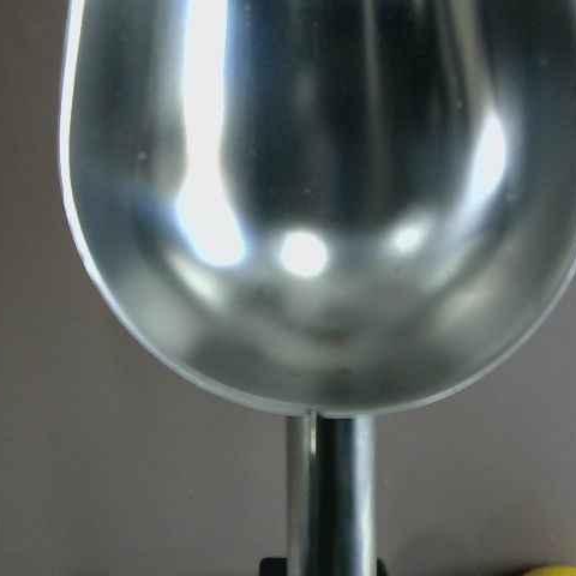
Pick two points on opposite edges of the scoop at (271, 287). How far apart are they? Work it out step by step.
True span: about 12.2 cm
Edges: (97, 287), (564, 287)
Apparent span = 564 - 97 = 467 px
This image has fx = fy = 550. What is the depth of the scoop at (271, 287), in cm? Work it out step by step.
Distance = focal length * true span / apparent span = 550 * 12.2 / 467 = 14.4 cm
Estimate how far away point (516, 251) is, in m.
0.14
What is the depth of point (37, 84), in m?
0.20
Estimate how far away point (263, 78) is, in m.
0.14
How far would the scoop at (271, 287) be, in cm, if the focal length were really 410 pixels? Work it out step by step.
Distance = focal length * true span / apparent span = 410 * 12.2 / 467 = 10.7 cm
